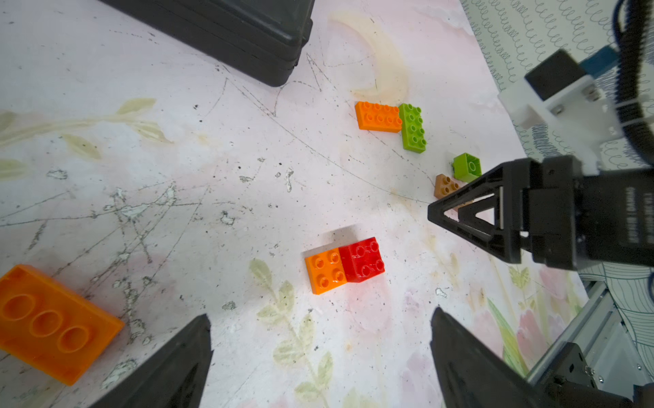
> Robot: what's my move to the long orange brick located at [378, 116] in my own frame, on all axes?
[a] left by 70 mm, up by 44 mm, forward by 237 mm [b] right by 70 mm, down by 44 mm, forward by 237 mm [c] left by 70 mm, down by 44 mm, forward by 237 mm [d] right by 70 mm, up by 44 mm, forward by 237 mm
d
> Which direction, left or right, aligns the end effector with the red brick located at [360, 259]?
[a] right [b] left
a
> Quick one: depth of the long green brick located at [413, 128]?
[a] 93 mm [b] 313 mm [c] 171 mm
b
> Which way, and how far, should the hand shift sideways to be centered on the green square?
[a] right by 205 mm [b] left by 205 mm
a
> Vertical misalignment, gripper frame, to the long green brick located at [413, 128]: how much and which way?
[a] up by 27 mm [b] down by 27 mm
a
> How far ahead of your fingertips is the green square, counting only the way the gripper faces?
[a] 72 mm [b] 133 mm [c] 245 mm
c
